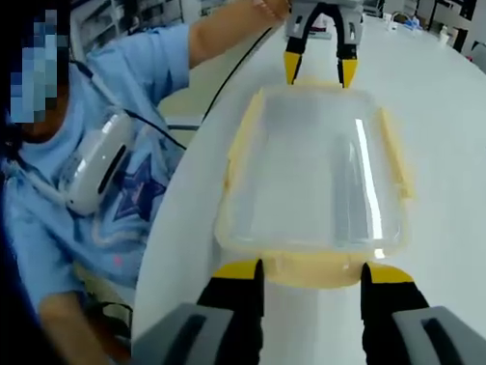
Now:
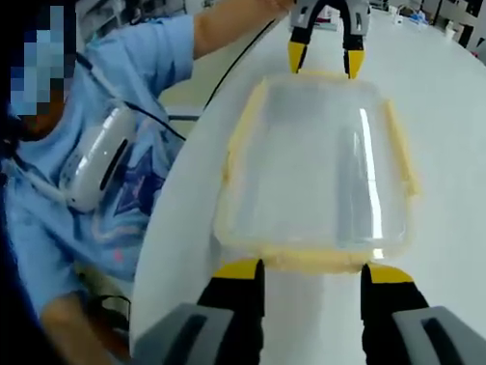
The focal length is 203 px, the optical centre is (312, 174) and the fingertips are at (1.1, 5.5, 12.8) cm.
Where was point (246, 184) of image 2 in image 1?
[244, 191]
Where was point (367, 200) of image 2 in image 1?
[364, 204]
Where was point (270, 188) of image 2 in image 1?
[267, 195]
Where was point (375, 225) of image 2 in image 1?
[374, 226]
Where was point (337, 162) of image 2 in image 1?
[333, 169]
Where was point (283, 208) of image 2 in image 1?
[279, 213]
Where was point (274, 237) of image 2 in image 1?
[273, 239]
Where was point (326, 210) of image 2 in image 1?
[320, 214]
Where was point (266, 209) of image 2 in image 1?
[264, 214]
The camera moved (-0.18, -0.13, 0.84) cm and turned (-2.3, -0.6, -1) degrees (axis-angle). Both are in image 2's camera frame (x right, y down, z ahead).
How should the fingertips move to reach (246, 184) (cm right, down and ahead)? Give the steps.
Same point in image 1: (244, 191)
Lens distortion: small
Without the rotation = (244, 191) rotated by (2.3, 0.6, 1) degrees = (246, 182)
Parallax in y = 182 - 184 = -2 px, too small to triangulate
Depth by eye ≈ 20.1 cm
Right of the camera ≈ -6.8 cm
Down from the camera ≈ 1.1 cm
From the fingertips = (right, down, depth) - fingertips = (-6.8, 1.1, 20.1) - (1.1, 5.5, 12.8) = (-7.9, -4.4, 7.3) cm
Between the fingers? no
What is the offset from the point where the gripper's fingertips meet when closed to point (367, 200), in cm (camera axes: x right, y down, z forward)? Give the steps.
Same point in image 1: (364, 204)
Lens distortion: small
Without the rotation = (364, 204) rotated by (2.3, 0.6, 1) degrees = (366, 197)
Parallax in y = 197 - 200 = -3 px, too small to triangulate
Depth by eye ≈ 19.8 cm
Right of the camera ≈ 5.6 cm
Down from the camera ≈ 2.6 cm
From the fingertips = (right, down, depth) - fingertips = (5.6, 2.6, 19.8) - (1.1, 5.5, 12.8) = (4.5, -2.9, 7.0) cm
Between the fingers? no
